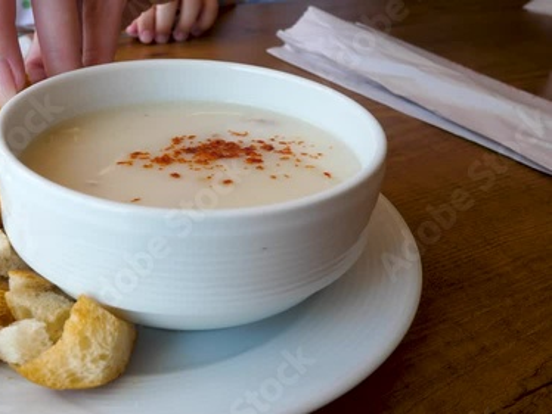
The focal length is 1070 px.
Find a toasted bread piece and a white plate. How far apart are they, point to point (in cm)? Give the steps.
Toasted bread piece: at (84, 349), depth ~ 32.1 cm
White plate: at (177, 358), depth ~ 34.4 cm
Difference in the image plane ~ 2.8 cm
Depth difference = 34.4 - 32.1 = 2.3 cm
Distance = sqrt(difference in the image plane**2 + depth difference**2) = sqrt(2.8**2 + 2.3**2) = 3.6 cm
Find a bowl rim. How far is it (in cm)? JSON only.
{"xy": [207, 212], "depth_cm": 31.4}
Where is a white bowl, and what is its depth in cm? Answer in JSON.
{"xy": [208, 240], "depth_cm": 31.5}
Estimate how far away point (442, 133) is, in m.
0.573
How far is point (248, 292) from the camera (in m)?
0.330
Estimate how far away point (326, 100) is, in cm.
41.4
